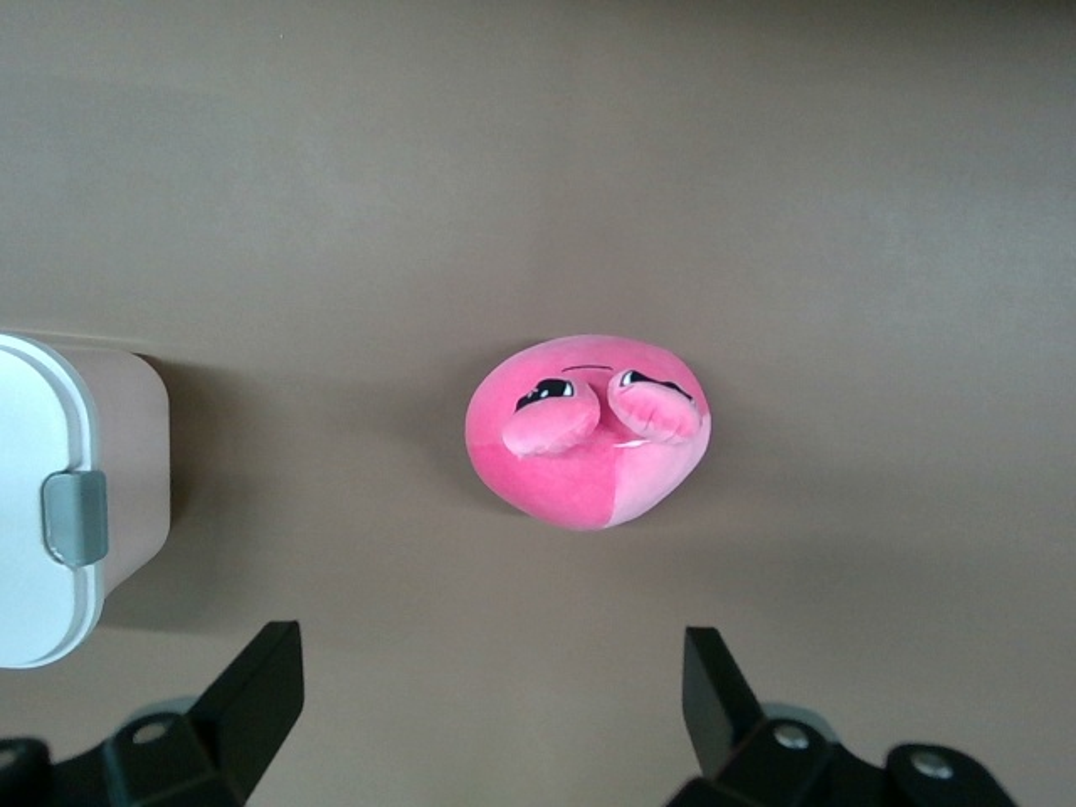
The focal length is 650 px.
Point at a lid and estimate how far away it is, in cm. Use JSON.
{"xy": [54, 522], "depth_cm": 41.3}
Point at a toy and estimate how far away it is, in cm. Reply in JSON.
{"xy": [589, 427], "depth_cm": 38.5}
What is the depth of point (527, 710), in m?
0.618
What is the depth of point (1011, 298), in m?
0.547
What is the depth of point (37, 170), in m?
0.546
